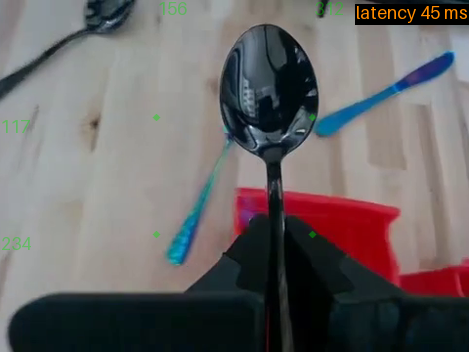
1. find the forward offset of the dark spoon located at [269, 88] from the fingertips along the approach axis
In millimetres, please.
approximately 27 mm
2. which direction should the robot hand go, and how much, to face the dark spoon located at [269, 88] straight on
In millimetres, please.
left by 2 mm, up by 44 mm
